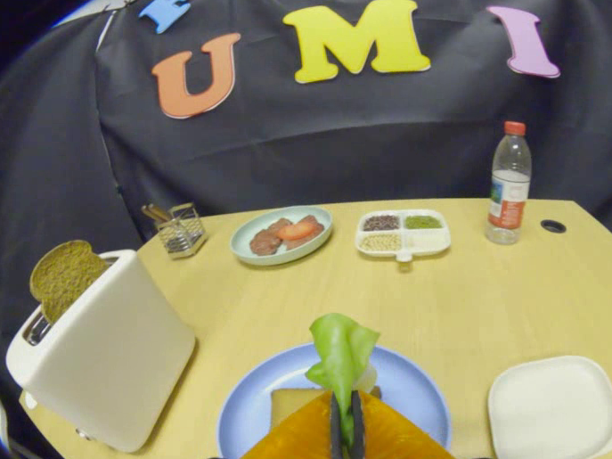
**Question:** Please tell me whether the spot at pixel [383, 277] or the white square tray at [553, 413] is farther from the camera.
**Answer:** The spot at pixel [383, 277]

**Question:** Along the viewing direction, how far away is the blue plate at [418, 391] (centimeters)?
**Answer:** Roughly 19.2 centimeters

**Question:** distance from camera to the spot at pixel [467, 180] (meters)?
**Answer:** Roughly 0.698 meters

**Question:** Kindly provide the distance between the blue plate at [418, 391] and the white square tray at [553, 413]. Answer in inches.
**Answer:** Roughly 5.6 inches

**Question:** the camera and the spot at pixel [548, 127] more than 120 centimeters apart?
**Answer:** No

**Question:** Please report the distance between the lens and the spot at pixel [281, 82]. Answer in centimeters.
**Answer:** Roughly 71.1 centimeters

